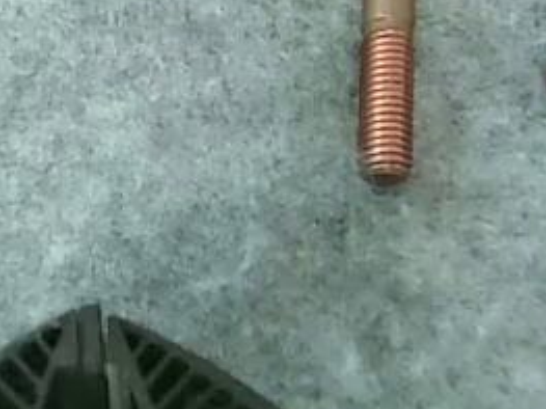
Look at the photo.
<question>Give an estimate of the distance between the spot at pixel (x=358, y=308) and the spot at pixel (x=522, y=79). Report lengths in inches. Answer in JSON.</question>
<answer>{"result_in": 2}</answer>
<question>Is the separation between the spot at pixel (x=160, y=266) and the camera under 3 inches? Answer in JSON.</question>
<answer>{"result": false}</answer>
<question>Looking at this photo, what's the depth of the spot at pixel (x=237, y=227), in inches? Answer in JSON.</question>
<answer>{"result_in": 7}</answer>
